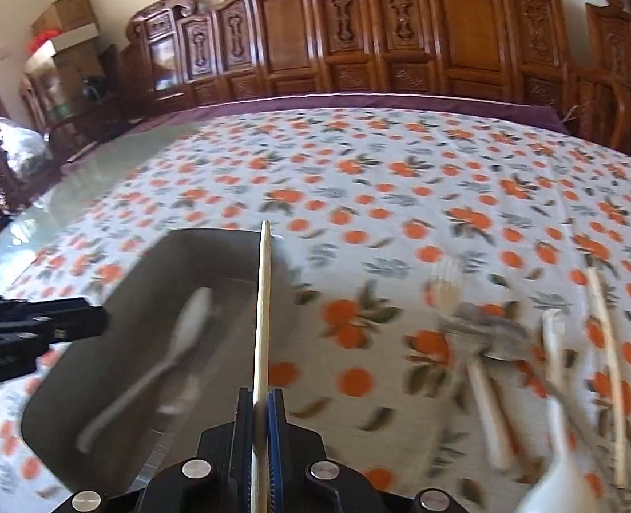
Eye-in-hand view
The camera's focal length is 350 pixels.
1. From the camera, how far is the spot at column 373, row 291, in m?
The camera is 0.270 m from the spot at column 373, row 291.
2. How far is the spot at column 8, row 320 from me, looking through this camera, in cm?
The depth is 15.2 cm.
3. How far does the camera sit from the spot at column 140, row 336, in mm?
It's about 258 mm away.
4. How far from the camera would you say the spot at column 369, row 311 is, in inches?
Close to 10.0 in.
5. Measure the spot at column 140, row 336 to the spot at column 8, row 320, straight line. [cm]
It's about 11.9 cm.
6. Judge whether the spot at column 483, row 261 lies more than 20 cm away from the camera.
yes
